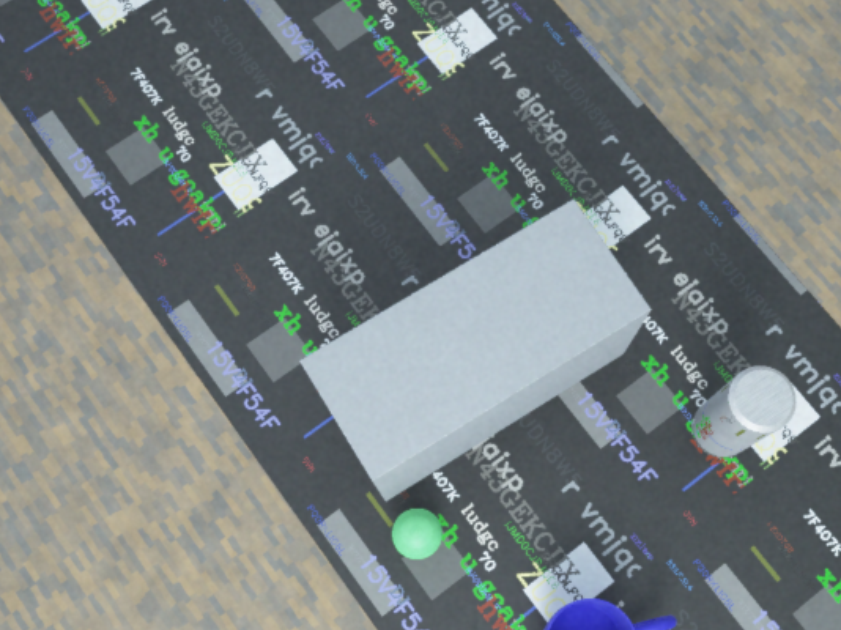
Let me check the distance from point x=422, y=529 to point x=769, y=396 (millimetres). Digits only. 301
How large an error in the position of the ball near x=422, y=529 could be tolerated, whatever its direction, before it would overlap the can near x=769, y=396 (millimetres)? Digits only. 240
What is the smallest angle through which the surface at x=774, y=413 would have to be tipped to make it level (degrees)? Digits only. 0
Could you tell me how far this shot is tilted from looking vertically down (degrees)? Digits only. 17
